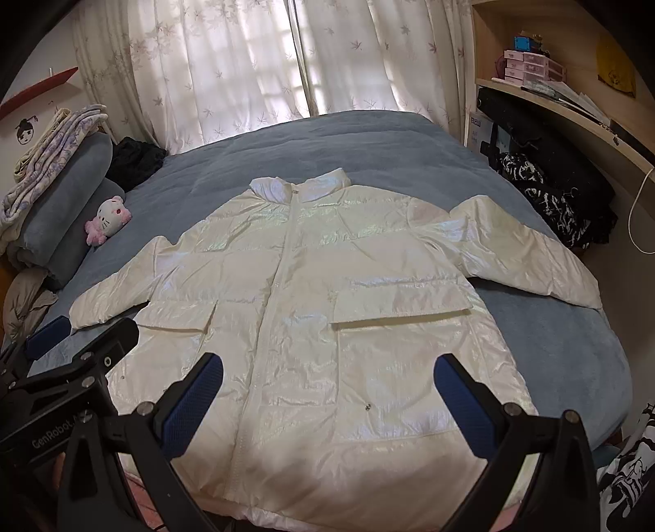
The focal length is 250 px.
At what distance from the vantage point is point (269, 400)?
0.820 ft

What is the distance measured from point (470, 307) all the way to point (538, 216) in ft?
1.33

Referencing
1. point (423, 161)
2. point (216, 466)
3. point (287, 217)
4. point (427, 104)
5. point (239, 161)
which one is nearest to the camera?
point (216, 466)

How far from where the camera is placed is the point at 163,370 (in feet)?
0.92

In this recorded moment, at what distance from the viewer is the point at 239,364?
287 mm

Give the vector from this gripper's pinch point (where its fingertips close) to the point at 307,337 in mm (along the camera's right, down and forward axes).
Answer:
(-28, 32, 173)

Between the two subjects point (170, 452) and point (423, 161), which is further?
point (423, 161)

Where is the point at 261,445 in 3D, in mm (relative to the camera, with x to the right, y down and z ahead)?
(-68, 164, 206)

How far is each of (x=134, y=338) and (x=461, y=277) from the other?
37.3 centimetres

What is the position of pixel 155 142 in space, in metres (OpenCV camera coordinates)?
(-1.115, -0.891, 1.131)

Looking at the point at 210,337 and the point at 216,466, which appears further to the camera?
the point at 210,337

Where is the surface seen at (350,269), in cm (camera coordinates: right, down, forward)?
(3.1, -1.8, 37.2)

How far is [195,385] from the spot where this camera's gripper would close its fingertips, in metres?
0.07

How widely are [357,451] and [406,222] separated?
375mm

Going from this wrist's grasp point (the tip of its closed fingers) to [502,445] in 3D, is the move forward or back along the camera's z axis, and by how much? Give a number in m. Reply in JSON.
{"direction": "back", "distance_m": 0.083}

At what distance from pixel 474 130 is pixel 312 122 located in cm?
87.3

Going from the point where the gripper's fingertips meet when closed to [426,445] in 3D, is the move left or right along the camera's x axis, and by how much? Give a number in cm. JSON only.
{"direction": "right", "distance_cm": 8.7}

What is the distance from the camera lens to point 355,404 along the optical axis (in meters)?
0.23

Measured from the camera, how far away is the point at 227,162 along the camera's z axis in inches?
33.02

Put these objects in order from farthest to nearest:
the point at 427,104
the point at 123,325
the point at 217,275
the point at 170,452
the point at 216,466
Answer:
the point at 427,104 → the point at 217,275 → the point at 216,466 → the point at 123,325 → the point at 170,452

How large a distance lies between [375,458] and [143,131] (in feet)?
6.20

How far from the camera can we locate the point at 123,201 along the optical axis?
0.88m

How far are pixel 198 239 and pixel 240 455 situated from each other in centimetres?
44.4

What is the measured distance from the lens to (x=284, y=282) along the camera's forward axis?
14.78 inches

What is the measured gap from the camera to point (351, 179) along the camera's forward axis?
1.991 ft

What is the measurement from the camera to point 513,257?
1.059 feet

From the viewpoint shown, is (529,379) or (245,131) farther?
(245,131)
